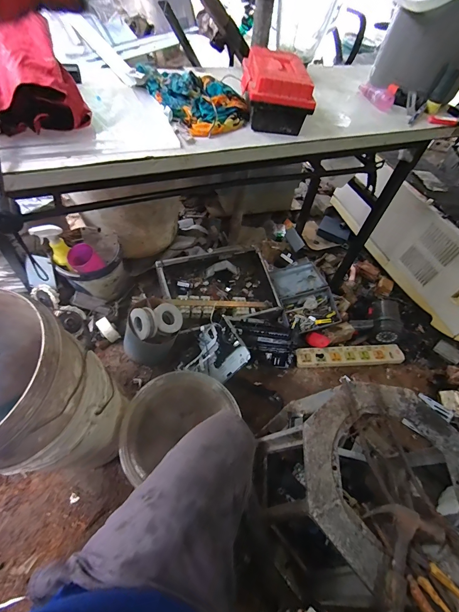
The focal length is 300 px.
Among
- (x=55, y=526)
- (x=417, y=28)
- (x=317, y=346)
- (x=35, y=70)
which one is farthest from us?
(x=317, y=346)

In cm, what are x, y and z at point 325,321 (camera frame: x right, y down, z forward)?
(37.2, 6.2, 114.9)

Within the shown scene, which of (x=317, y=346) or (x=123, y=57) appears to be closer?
(x=123, y=57)

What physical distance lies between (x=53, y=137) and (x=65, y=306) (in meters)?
0.627

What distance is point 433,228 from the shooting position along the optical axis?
1118mm

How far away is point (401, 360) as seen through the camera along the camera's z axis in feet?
3.589

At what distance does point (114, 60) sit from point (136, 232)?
0.542m

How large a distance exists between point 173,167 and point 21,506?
95.0 centimetres

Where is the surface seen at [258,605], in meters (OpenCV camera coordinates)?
(0.072, 0.731, 0.712)

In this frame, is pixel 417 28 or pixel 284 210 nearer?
pixel 417 28

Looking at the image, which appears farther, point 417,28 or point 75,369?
point 417,28

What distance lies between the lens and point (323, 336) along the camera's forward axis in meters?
1.139

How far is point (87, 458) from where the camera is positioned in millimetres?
721

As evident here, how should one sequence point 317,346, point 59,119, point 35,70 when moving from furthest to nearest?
point 317,346
point 59,119
point 35,70

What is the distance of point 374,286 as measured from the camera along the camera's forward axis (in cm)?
133.2

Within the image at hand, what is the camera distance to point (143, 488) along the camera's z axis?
1.501 feet

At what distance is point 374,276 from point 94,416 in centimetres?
121.5

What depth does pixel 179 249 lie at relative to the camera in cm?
130.2

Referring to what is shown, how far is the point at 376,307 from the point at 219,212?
2.908 ft

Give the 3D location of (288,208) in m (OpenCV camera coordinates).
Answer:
(0.300, -0.493, 1.531)

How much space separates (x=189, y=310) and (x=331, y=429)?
0.626m

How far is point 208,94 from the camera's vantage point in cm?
61.9

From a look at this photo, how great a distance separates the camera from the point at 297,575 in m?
0.741
